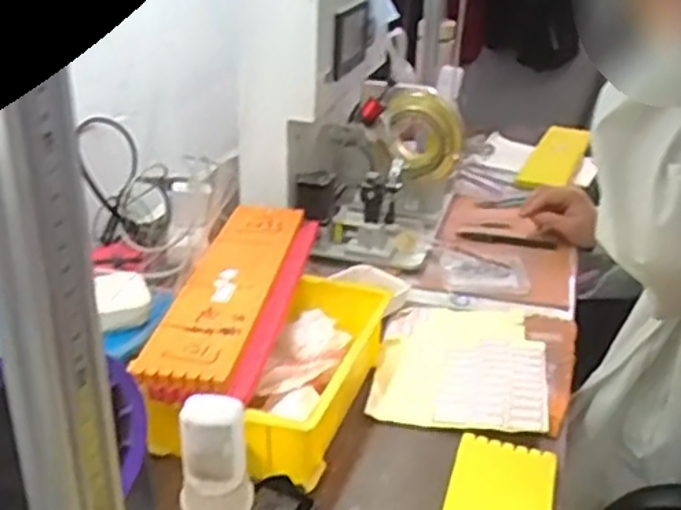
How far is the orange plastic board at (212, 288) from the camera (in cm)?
77.3
